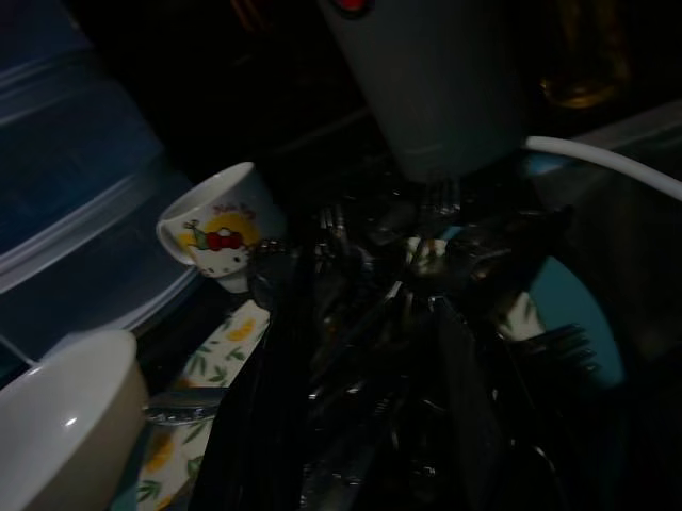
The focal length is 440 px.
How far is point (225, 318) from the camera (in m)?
0.323
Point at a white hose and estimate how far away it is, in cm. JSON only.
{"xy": [621, 164], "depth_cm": 30.0}
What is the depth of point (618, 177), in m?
0.307
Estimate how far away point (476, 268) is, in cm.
18.2
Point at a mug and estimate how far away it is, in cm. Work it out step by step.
Location: (209, 229)
Edge pixels: (195, 265), (257, 173)
Span in pixels = √((257 - 195)² + (265 - 173)²) = 111 px
Physical span ≈ 8.7 cm
Distance from the camera = focal length · physical span / span in pixels = 440 · 8.7 / 111 = 34.5 cm
